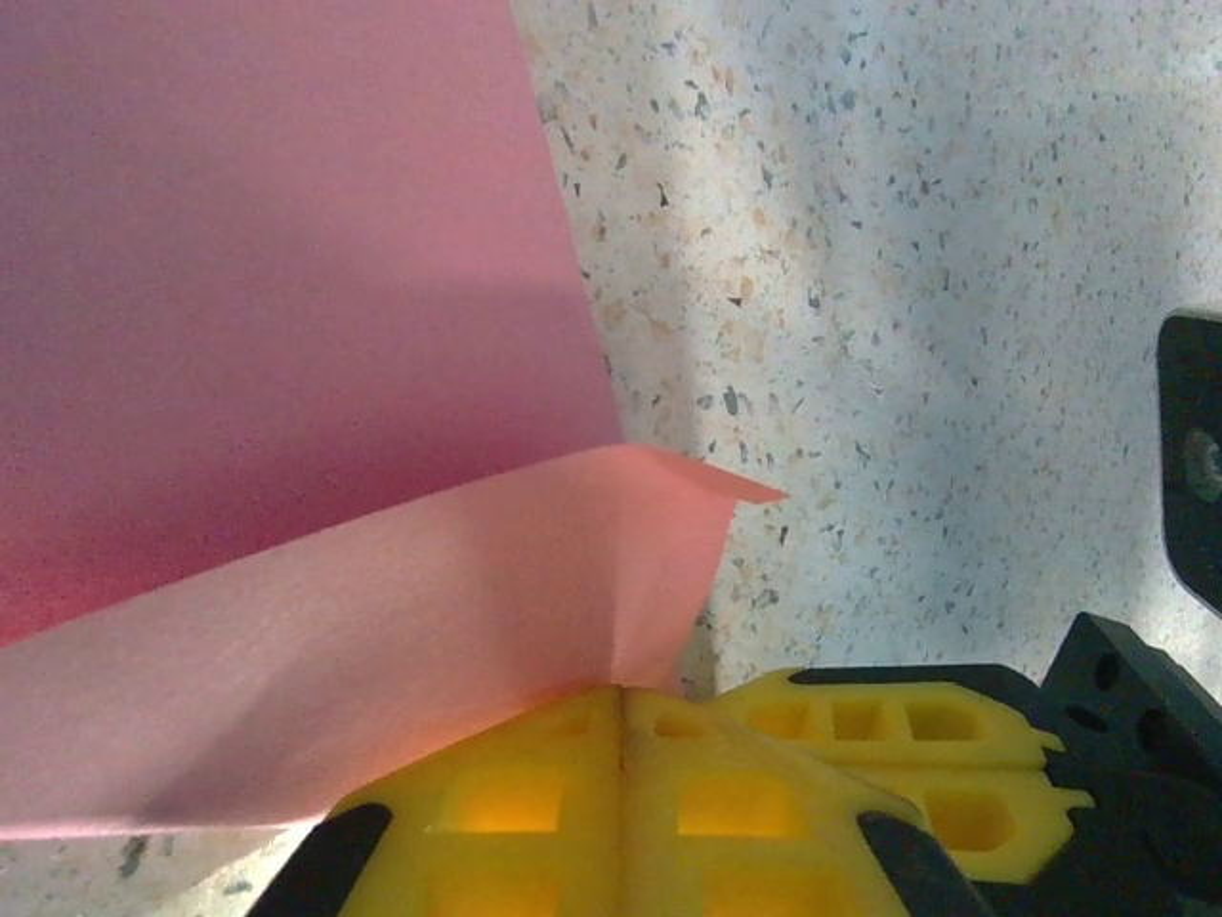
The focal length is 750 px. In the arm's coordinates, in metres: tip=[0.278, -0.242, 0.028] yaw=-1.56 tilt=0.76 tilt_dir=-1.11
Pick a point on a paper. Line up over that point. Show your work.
Paper: pixel (294, 314)
Where the gripper would land: (541, 681)
Error right in the picture ≈ -0.031 m
Error up in the picture ≈ 0.051 m
Picture right, in the arm's axes = (cos(yaw), sin(yaw)) = (cos(-1.56), sin(-1.56)) = (0.011, -1.000)
Picture up, in the arm's axes = (-sin(yaw), cos(yaw)) = (1.000, 0.011)
Move = error right × picture right + error up × picture up = -0.031 × (0.011, -1.000) + 0.051 × (1.000, 0.011) = (0.051, 0.032) m
New position = tip + move = (0.278, -0.242) + (0.051, 0.032) = (0.329, -0.210) m
Distance to move = √(0.051² + 0.032²) = 0.060 m
Lined up before moving (within 0.02 m)? 0.060 ≥ 0.02, so no
